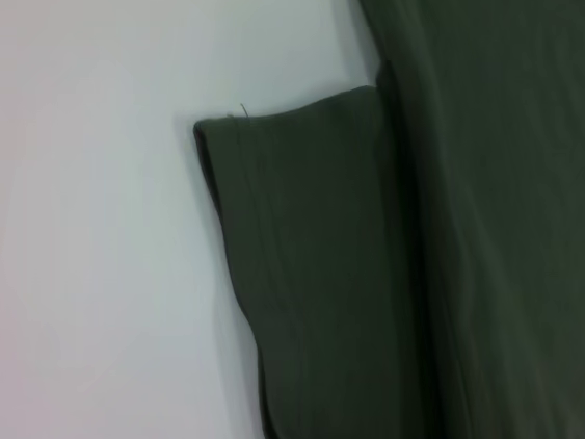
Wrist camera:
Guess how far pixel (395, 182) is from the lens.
About 0.245 metres

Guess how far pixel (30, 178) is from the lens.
About 0.177 metres

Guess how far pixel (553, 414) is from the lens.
About 0.234 metres

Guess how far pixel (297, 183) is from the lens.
About 0.222 metres

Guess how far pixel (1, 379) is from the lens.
About 0.157 metres

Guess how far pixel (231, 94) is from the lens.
About 0.223 metres

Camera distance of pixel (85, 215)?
About 0.182 metres

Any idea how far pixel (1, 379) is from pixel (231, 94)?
About 0.118 metres

